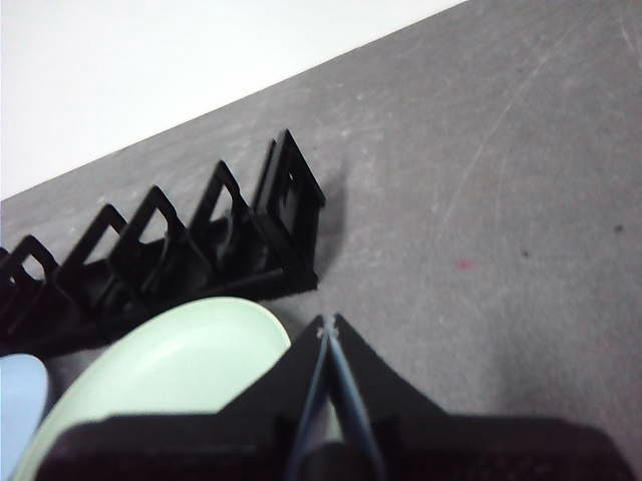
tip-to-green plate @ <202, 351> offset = Left by 9.2 cm, down by 12.3 cm, forward by 16.3 cm
